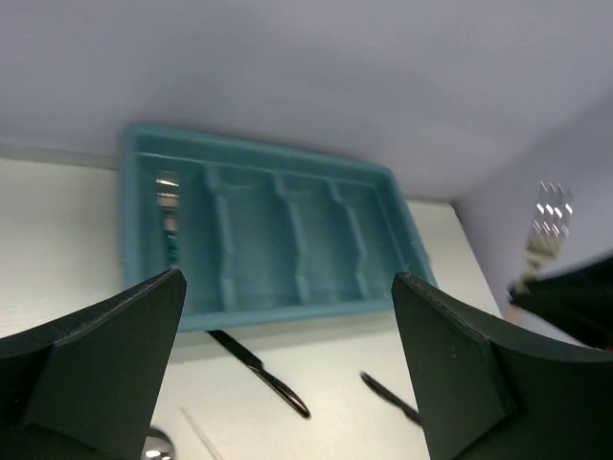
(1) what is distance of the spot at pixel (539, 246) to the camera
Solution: Somewhere near 322 millimetres.
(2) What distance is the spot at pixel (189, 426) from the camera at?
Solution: 457 millimetres from the camera.
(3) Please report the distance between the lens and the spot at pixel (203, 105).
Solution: Around 543 millimetres.
